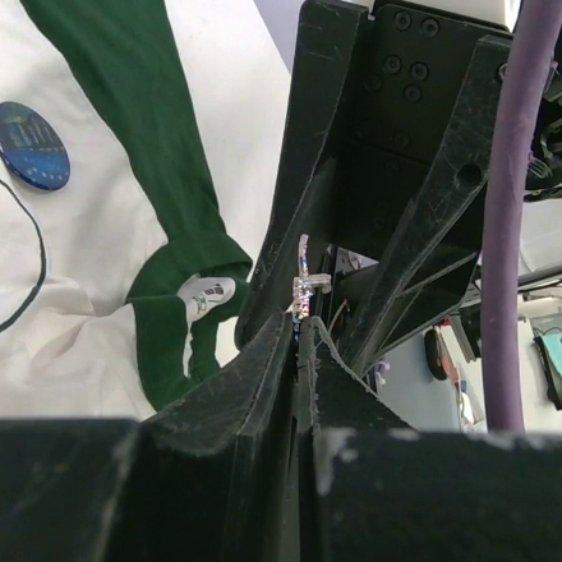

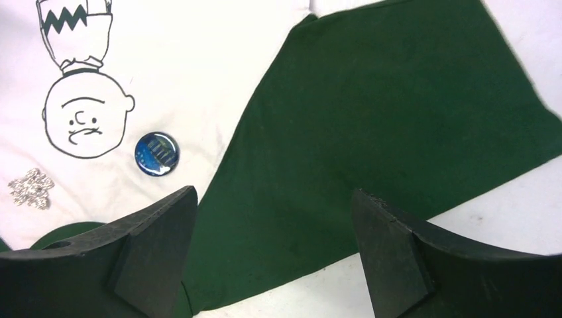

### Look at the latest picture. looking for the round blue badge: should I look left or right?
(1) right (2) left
(2)

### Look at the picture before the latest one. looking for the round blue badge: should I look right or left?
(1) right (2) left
(2)

